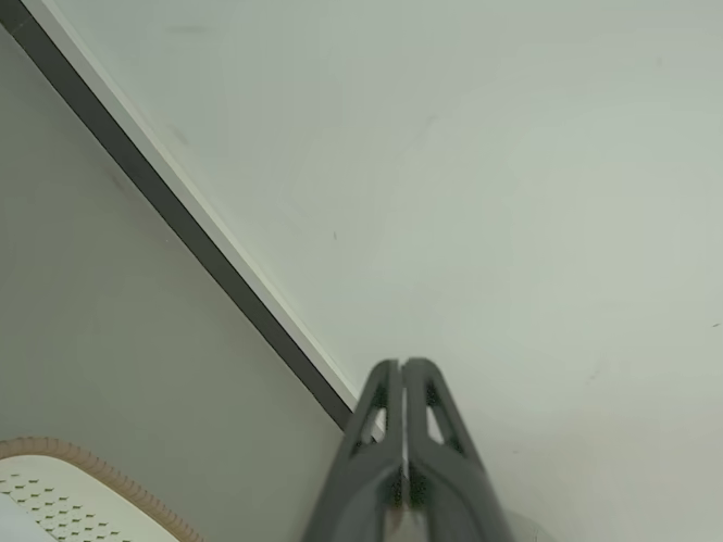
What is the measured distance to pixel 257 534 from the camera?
670 mm

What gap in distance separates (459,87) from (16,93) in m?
0.499

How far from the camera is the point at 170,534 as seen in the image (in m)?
0.414

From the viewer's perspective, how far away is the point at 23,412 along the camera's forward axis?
1.627ft

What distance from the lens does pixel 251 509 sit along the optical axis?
681mm

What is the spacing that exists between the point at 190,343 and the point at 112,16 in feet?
1.280

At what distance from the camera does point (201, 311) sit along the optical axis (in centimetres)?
75.2

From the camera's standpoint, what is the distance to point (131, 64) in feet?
2.155

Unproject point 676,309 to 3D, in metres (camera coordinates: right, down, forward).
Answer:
(0.421, 0.050, 0.683)

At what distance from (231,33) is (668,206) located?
537mm

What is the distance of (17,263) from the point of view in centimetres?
55.6

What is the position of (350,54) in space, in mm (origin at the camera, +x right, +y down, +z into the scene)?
(-11, -233, 605)

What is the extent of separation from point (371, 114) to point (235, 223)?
24.1 centimetres

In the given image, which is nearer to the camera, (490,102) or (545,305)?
(490,102)

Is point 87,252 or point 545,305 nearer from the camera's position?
point 87,252

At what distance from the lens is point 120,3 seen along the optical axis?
2.049 ft

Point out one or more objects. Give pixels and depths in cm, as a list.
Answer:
- basket [109, 537]: 42.0 cm

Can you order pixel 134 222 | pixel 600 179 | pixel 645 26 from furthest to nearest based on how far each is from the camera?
pixel 134 222, pixel 600 179, pixel 645 26
